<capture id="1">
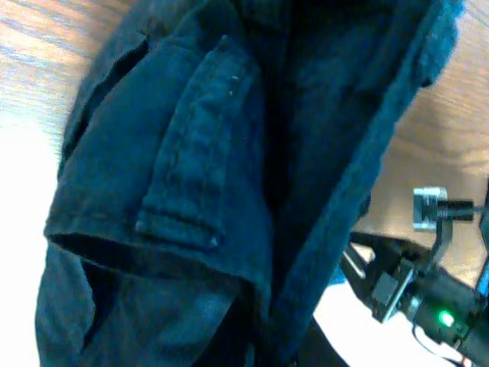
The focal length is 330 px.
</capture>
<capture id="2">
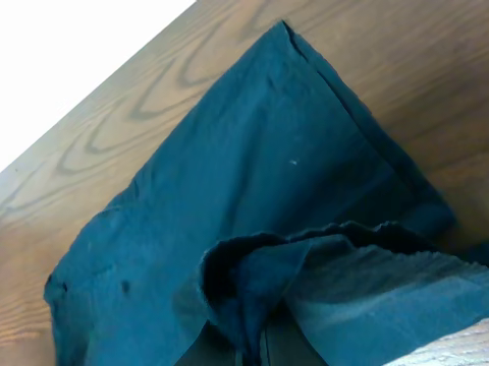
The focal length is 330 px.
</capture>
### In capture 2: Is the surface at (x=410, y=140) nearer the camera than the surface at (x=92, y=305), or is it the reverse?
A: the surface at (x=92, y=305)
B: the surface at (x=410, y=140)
B

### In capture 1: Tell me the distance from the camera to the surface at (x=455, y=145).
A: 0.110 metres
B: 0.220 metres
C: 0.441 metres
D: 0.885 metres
C

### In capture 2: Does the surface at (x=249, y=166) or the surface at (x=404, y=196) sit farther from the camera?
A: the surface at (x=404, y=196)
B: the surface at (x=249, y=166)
B

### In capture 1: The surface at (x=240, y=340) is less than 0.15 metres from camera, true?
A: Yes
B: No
A

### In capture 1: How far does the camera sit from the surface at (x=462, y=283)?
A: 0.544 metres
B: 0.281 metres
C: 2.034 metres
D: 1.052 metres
B

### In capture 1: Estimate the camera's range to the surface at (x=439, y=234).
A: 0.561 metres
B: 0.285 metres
B

